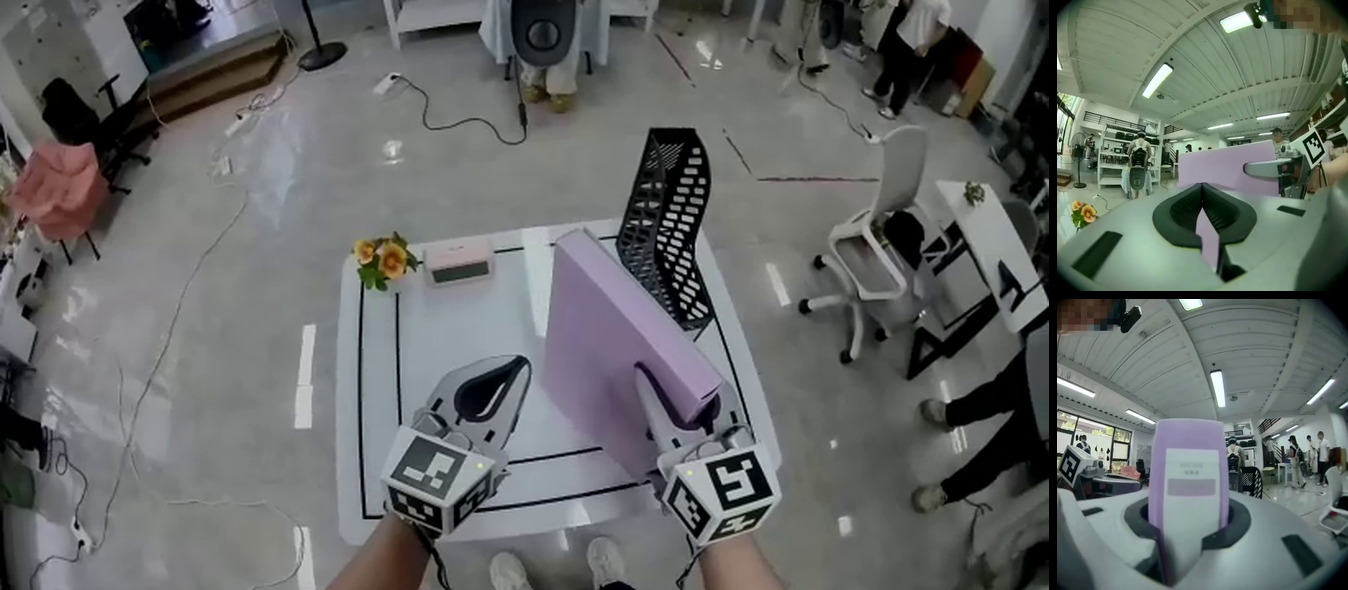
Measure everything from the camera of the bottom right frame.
The camera sees the point at (1259, 476) at a depth of 0.36 meters.
The point at (1255, 391) has a depth from the camera of 1.78 meters.
Of the two, the point at (1134, 425) and the point at (1164, 374), the farther is the point at (1134, 425).
Measured from the camera, the point at (1258, 436) is 2.99 meters away.
The distance from the camera to the point at (1149, 391) is 1.77 meters.
